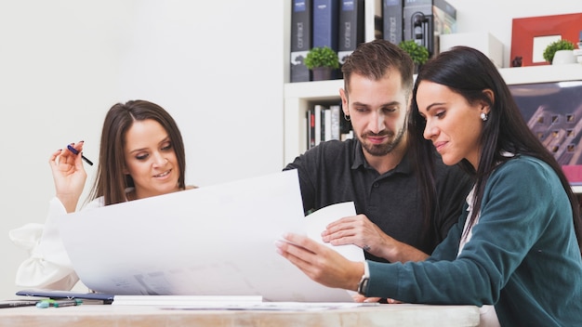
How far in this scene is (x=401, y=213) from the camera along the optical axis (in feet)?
6.57

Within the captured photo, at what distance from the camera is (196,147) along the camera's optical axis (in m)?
3.20

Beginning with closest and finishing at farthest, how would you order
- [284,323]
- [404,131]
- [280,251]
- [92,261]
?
[284,323] < [280,251] < [92,261] < [404,131]

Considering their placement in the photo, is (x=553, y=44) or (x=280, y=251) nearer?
(x=280, y=251)

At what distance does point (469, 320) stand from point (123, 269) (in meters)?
0.62

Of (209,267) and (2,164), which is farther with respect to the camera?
(2,164)

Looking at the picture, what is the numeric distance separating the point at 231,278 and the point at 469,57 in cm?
62

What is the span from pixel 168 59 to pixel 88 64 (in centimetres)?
34

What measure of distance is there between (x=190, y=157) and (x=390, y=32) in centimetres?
96

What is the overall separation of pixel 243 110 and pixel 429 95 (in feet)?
5.67

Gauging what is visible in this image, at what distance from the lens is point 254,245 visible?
1.22 meters

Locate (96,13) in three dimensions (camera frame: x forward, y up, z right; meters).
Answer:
(3.35, 0.65, -0.84)

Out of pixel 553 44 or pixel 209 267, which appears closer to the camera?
pixel 209 267

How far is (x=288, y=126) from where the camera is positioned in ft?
10.1

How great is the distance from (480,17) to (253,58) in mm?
957

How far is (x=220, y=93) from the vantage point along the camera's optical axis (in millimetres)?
3191

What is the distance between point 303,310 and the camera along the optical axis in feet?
3.27

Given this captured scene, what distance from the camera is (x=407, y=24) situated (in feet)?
9.86

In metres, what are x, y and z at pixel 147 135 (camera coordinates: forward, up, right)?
(2.08, 0.08, -0.38)

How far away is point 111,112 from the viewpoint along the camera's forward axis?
2152 mm

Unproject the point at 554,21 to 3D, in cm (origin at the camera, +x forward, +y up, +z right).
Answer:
(299, 54, 101)

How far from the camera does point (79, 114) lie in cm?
322

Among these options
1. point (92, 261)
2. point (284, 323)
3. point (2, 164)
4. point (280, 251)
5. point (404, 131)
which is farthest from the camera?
point (2, 164)
